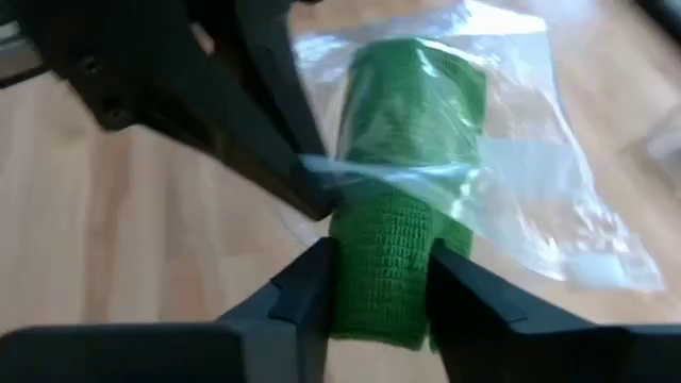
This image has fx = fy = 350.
(1) Is the point at 653,51 nearer to the camera than the point at 312,295, or the other way round?
Solution: the point at 312,295
(2) Measure the straight-line distance from the point at 69,301 to the point at 43,50. (Unit: inches)
Solution: approximately 8.2 in
(3) From where this photo was taken, how far away is the point at 313,268? (Unit: inches)
Solution: approximately 3.2 in
(4) For the log: distance between the point at 313,268 and the point at 653,51? (Unit: inches)
Solution: approximately 20.7 in
(5) 10 in — is the point at 459,233 closer than that to the camera? Answer yes or no.
Solution: yes
(6) Depth reading at the point at 219,148? (Unit: inches)
Solution: approximately 3.6 in
(7) Depth reading at the point at 69,301? (Unit: inches)
Solution: approximately 8.6 in
(8) What's the as-the-crow-flies distance from the point at 312,295 to the point at 219,148? (Unit: inches)
Solution: approximately 1.9 in
